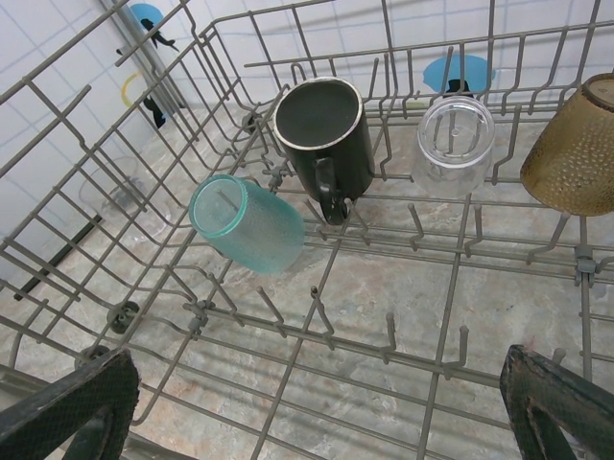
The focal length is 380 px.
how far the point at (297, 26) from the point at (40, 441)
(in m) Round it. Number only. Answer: 0.53
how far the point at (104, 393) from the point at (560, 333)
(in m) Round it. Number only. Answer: 0.31
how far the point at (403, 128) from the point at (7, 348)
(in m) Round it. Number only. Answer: 0.57
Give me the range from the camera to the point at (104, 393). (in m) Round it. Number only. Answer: 0.08
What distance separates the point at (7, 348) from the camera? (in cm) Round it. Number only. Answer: 46
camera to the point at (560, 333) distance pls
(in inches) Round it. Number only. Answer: 11
